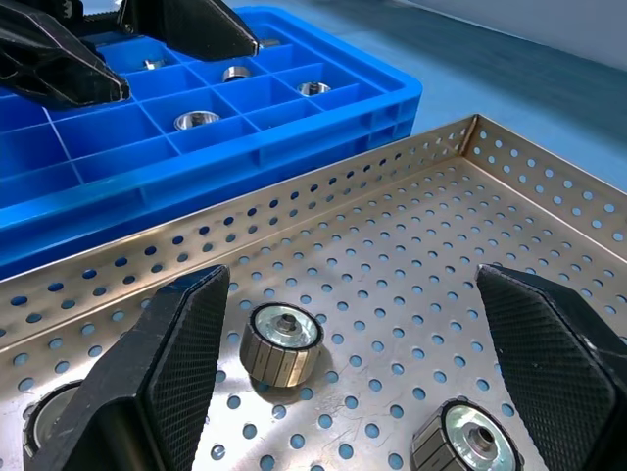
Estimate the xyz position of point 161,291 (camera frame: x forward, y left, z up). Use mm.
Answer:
(78, 30, -12)

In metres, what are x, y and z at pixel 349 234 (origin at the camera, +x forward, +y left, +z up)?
(0.248, -0.026, 0.001)

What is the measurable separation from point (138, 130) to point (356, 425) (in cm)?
24.1

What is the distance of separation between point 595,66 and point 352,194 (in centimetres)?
44.3

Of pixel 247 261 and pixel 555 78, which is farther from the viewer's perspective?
pixel 555 78

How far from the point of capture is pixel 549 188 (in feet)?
0.909

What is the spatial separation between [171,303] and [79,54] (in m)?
0.084

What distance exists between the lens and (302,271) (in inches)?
8.86

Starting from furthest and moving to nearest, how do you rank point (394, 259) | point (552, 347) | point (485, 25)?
point (485, 25)
point (394, 259)
point (552, 347)

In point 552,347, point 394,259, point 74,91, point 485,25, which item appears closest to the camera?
point 552,347

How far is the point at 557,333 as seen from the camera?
0.228 ft

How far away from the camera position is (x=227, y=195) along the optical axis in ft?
0.734

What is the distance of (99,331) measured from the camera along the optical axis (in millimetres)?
191

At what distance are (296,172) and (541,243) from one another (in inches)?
6.69

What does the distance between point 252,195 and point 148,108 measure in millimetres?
126

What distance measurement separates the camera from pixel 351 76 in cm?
32.5

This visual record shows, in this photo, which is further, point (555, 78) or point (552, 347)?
point (555, 78)

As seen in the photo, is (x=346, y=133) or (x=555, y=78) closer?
(x=346, y=133)

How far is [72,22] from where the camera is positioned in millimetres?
163

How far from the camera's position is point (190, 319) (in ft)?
0.240

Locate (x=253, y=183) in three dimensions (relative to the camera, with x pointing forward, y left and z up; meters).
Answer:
(0.231, 0.034, 0.031)

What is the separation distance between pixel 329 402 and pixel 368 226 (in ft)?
0.393

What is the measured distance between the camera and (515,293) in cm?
8.3
